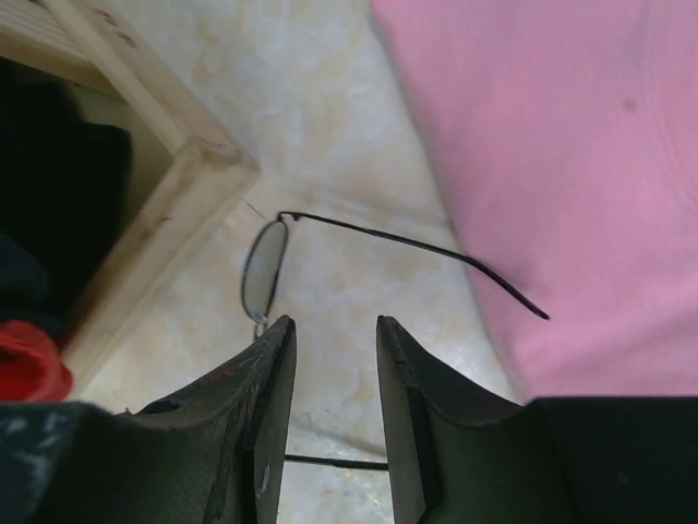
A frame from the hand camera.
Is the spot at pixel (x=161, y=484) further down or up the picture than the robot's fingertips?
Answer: down
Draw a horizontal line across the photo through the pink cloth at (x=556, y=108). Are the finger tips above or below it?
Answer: below
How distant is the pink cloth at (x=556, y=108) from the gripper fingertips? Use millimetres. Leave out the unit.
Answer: 136
